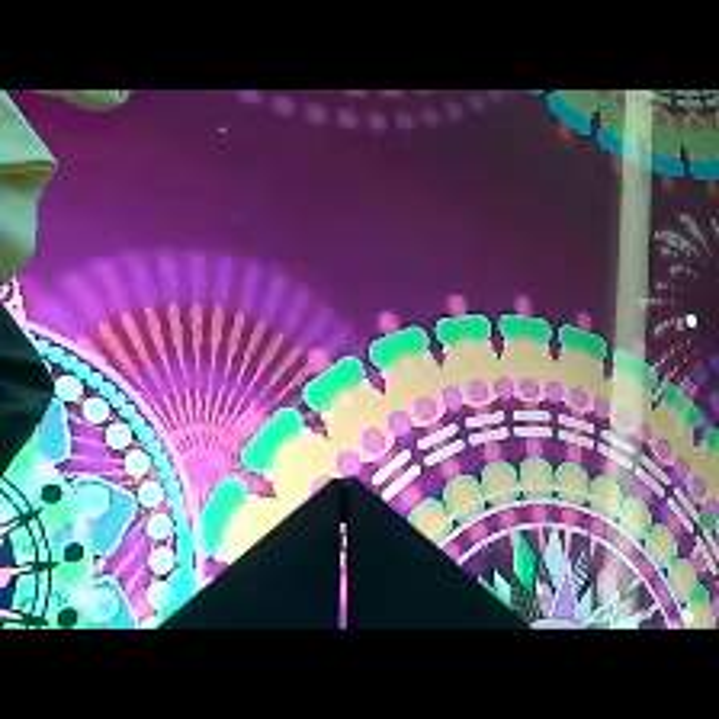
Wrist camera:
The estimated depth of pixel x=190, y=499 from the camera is 50 cm.
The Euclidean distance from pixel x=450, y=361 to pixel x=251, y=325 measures 16 cm.
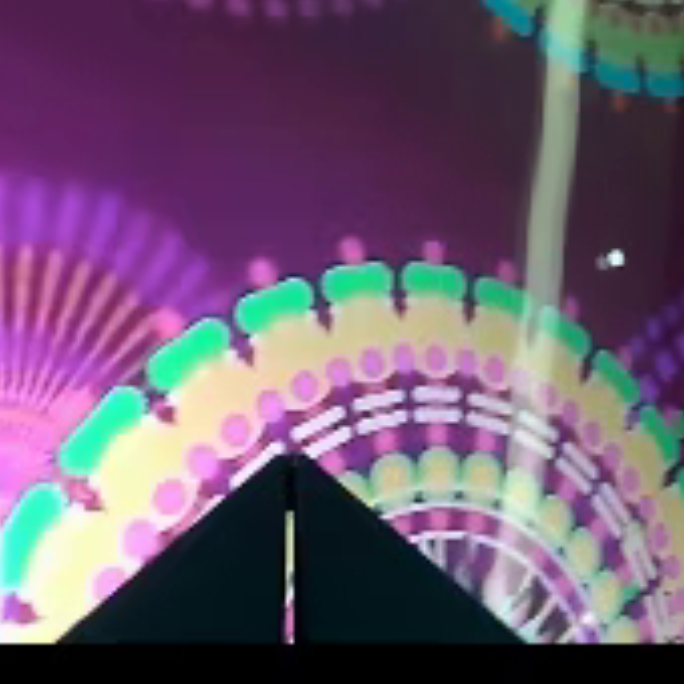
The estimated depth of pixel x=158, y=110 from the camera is 54 cm.
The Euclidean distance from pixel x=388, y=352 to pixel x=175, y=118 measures 19 cm.
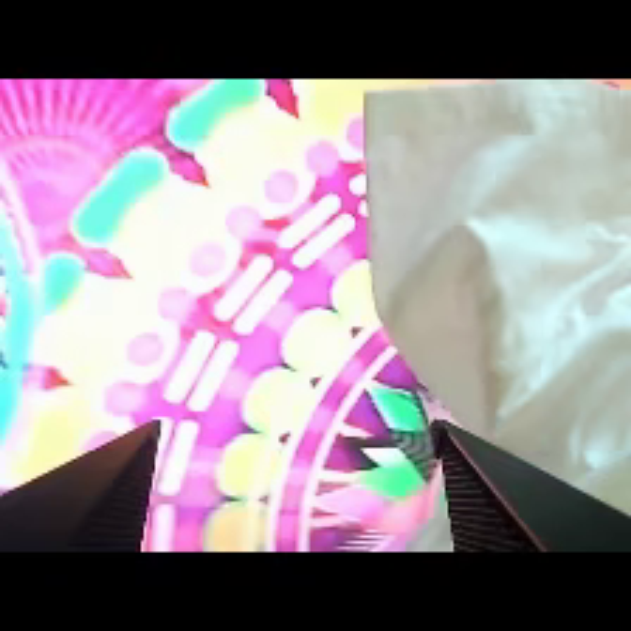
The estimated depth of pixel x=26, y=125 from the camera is 32 cm.
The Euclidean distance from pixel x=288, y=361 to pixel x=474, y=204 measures 14 cm.
